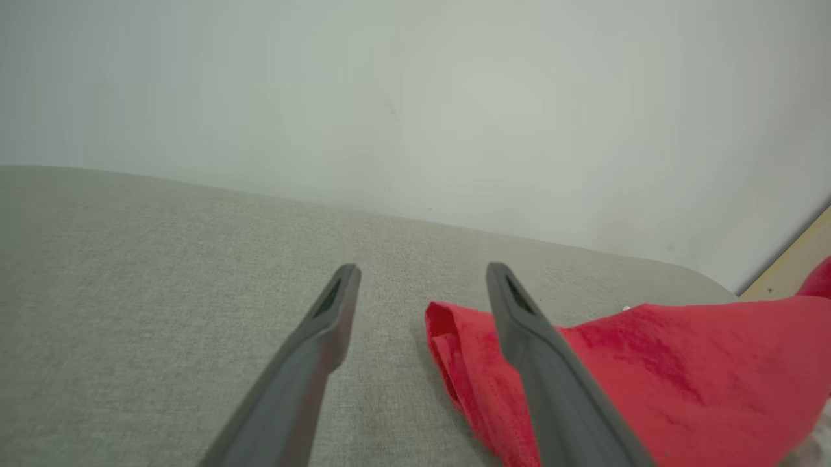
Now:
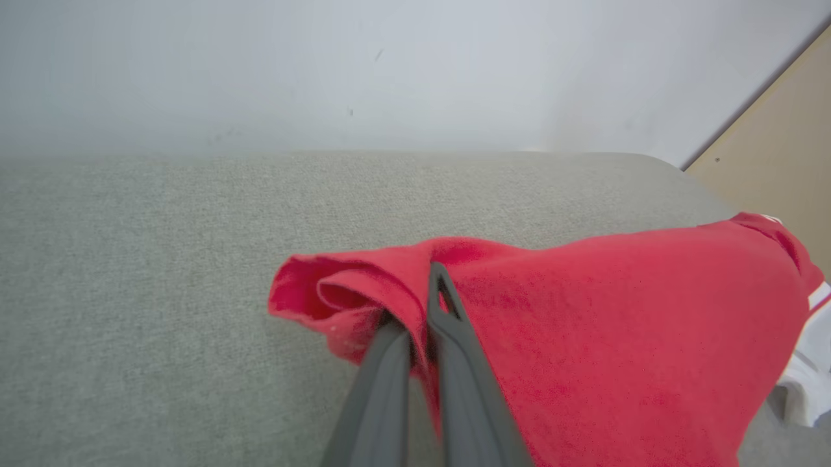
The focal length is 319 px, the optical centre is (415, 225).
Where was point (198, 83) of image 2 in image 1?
[324, 161]
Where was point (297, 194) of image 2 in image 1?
[399, 226]
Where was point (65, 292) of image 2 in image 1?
[276, 244]
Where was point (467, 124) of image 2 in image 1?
[515, 217]
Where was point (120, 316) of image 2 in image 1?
[307, 260]
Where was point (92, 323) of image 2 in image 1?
[292, 260]
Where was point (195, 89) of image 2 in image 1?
[321, 165]
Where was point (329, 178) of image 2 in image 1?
[419, 222]
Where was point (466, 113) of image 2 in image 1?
[515, 208]
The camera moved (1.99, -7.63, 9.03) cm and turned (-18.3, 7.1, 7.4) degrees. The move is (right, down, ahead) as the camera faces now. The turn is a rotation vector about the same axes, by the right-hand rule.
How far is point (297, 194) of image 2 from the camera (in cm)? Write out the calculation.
Same point in image 1: (399, 226)
Lens distortion: small
Corrected for the turn = (399, 226) rotated by (18.3, -7.1, -7.4) degrees = (350, 125)
Parallax in y = 125 − 194 = -69 px
Pixels from centre = 125 − 225 = -100 px
Depth = (focal length × move down − pixels from centre × move ahead) / parallax = (319 × (-7.63) − (-100) × 9.03) / (-69) = (-2433.97 − (-903)) / (-69) = -1530.97 / (-69) = 22.2 cm
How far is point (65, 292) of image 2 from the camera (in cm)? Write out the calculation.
Same point in image 1: (276, 244)
Lens distortion: too large to triangulate
Depth ≈ 13.7 cm
